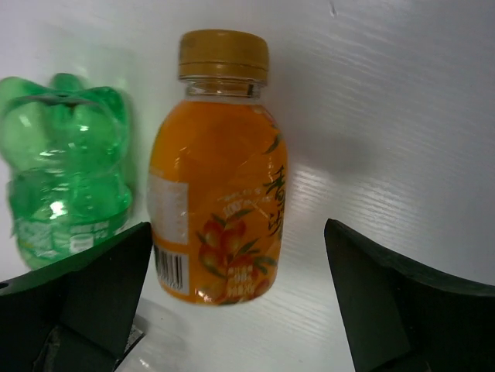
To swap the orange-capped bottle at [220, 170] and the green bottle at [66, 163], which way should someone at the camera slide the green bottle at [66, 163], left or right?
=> Right.
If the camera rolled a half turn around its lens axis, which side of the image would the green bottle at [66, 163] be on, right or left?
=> Right.
